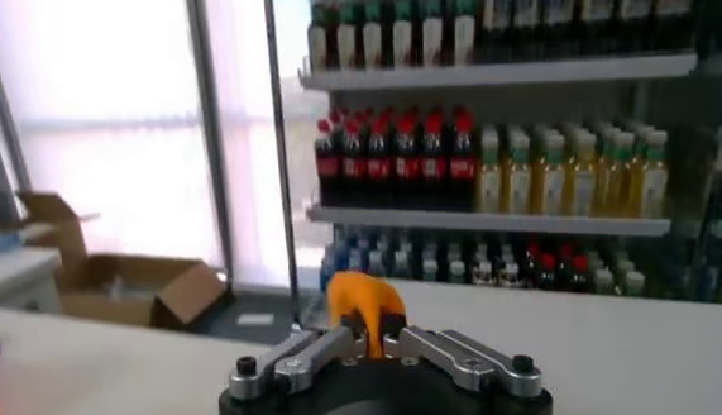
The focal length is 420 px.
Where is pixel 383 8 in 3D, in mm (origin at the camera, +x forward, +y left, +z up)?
(1053, -55, 495)

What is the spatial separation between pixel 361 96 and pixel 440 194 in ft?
1.613

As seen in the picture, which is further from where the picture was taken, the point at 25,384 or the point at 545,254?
the point at 545,254

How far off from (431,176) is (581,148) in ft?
1.156

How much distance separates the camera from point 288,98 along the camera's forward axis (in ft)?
5.577

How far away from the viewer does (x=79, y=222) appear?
1.954m

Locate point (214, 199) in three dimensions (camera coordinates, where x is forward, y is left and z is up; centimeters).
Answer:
(194.4, 69.4, 3.8)

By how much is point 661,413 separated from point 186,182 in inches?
79.08

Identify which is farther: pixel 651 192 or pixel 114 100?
pixel 114 100

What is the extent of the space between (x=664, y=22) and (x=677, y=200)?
38.9cm

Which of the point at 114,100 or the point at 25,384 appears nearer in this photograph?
the point at 25,384

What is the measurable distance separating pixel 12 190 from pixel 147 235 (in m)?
0.784

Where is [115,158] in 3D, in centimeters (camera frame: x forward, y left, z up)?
(205.9, 124.2, 24.6)

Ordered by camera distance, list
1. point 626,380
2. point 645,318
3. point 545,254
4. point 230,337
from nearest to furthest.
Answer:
point 626,380, point 645,318, point 545,254, point 230,337

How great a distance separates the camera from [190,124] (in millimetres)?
1915

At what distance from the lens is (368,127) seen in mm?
1135

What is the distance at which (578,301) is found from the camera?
0.527 metres

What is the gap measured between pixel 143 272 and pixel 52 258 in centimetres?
109.9

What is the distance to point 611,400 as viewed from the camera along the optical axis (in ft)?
1.241

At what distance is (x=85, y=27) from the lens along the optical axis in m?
1.899

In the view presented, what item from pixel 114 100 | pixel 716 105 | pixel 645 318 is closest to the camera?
pixel 645 318

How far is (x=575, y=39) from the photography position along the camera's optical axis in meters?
0.975

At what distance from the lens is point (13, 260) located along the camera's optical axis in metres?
1.039
